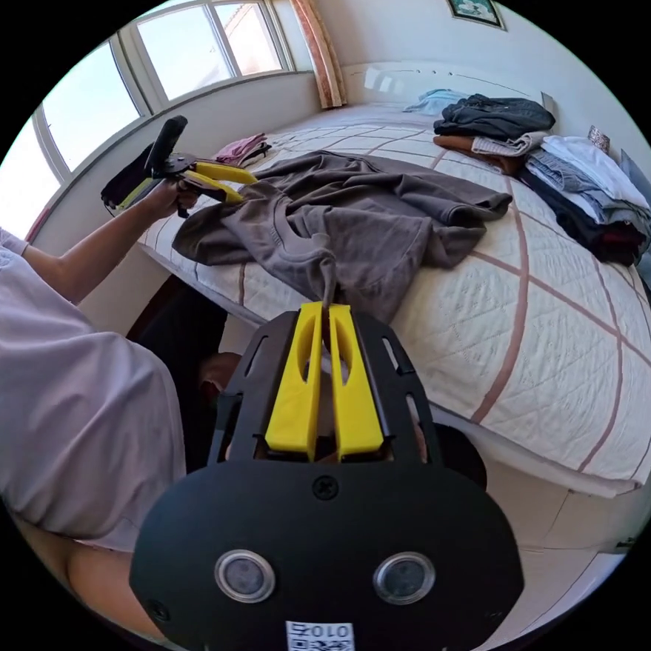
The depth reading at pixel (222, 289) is 348 millimetres.
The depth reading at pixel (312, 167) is 397 millimetres.
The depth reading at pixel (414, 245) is 208 millimetres.
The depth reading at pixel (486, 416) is 160 millimetres.
